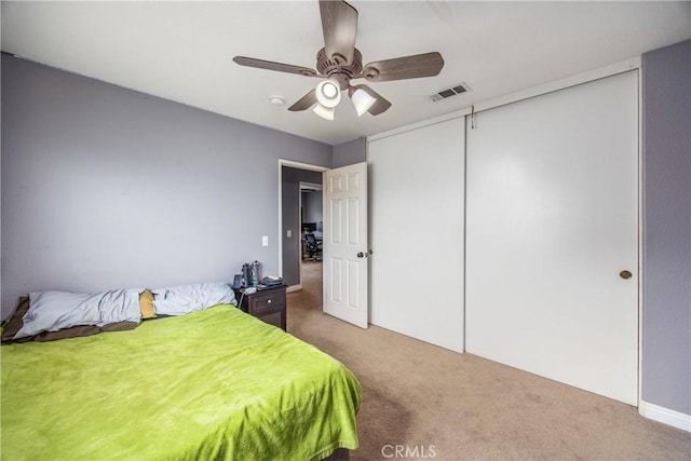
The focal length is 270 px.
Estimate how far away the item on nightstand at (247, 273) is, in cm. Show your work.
Edge pixels: (245, 263), (248, 286)
Real size ≈ 24.9 cm
Apparent size = sqrt((248 - 245)^2 + (286 - 263)^2) = 23 px
Distance from the camera = focal length * real size / apparent size = 270 * 24.9 / 23 = 292.3 cm
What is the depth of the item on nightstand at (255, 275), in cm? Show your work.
Edge pixels: (255, 260), (255, 286)
Real size ≈ 27.5 cm
Apparent size = 286 - 260 = 26 px
Distance from the camera = focal length * real size / apparent size = 270 * 27.5 / 26 = 285.6 cm
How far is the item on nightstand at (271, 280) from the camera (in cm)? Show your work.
Edge pixels: (261, 281), (282, 281)
Real size ≈ 22.6 cm
Apparent size = 282 - 261 = 21 px
Distance from the camera = focal length * real size / apparent size = 270 * 22.6 / 21 = 290.6 cm
